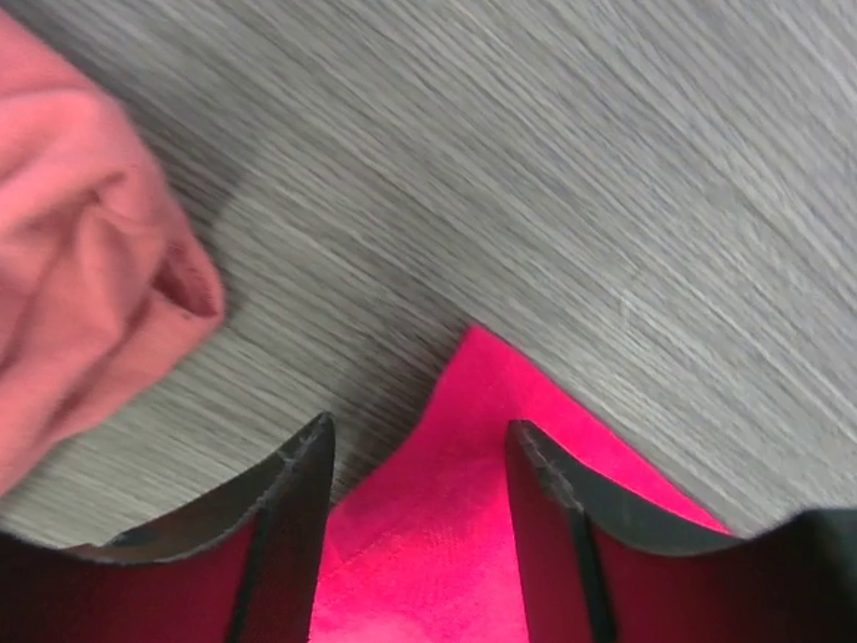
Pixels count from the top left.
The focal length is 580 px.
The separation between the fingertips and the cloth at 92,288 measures 0.081 m.
